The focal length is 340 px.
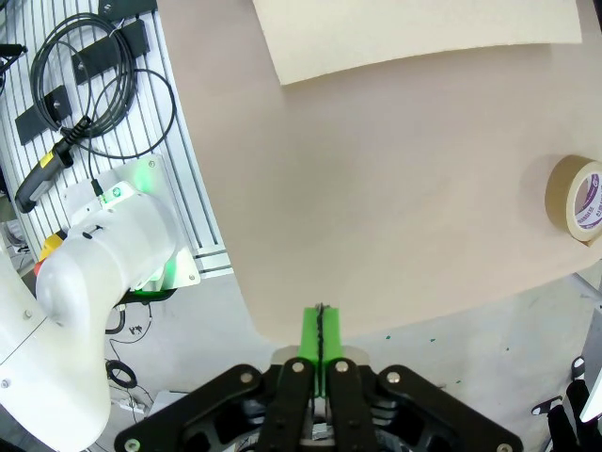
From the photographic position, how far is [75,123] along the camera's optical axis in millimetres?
486

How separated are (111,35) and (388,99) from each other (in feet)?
1.458

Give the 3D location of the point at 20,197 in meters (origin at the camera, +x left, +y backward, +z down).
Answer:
(0.556, -0.494, -0.076)

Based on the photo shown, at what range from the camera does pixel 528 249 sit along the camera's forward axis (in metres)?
0.400

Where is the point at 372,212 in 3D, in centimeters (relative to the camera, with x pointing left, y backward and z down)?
(-8.5, -38.8, -2.7)

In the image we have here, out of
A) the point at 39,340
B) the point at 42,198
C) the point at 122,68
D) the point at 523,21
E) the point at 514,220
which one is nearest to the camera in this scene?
the point at 523,21

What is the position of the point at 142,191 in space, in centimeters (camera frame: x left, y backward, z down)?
(27.0, -52.6, -7.5)

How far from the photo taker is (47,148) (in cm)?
50.0

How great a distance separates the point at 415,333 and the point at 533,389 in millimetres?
1205

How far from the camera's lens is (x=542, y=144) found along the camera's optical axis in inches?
13.63

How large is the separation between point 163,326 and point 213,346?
27.8 centimetres

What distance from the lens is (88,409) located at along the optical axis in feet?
0.864

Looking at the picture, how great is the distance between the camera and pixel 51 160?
47.0 cm

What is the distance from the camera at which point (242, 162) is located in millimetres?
370

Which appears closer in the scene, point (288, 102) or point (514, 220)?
point (288, 102)

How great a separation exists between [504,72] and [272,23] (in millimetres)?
284

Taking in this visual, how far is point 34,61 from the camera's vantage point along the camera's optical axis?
0.409 meters

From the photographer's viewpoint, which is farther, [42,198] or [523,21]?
[42,198]

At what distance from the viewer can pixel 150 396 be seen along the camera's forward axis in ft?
5.914

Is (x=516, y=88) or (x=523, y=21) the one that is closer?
(x=523, y=21)

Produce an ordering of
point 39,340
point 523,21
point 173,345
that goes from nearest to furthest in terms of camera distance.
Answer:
point 523,21 → point 39,340 → point 173,345

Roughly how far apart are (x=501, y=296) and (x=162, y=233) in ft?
1.764

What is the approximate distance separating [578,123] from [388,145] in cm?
29.0
